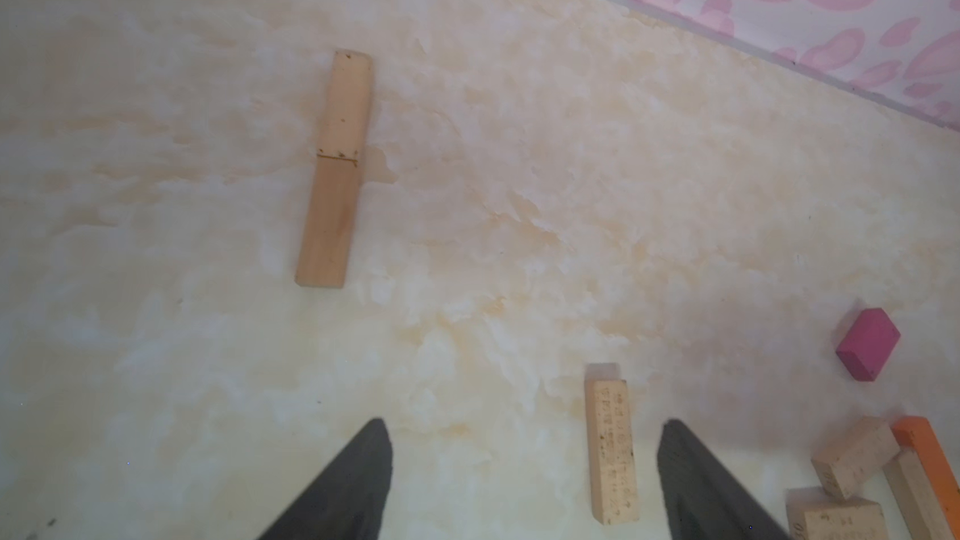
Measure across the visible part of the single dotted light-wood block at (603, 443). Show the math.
Real span: about 2.9 cm
Edge pixels: (588, 445), (632, 441)
Span in pixels = sqrt((632 - 588)^2 + (445 - 441)^2) = 44 px
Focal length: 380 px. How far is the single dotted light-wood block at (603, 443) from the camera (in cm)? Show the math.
Depth = focal length * real span / span in pixels = 380 * 2.9 / 44 = 25.0 cm
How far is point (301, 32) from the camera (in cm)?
27.6
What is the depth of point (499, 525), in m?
0.221
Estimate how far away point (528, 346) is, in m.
0.256
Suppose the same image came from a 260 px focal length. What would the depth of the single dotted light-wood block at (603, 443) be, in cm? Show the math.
Depth = focal length * real span / span in pixels = 260 * 2.9 / 44 = 17.1 cm
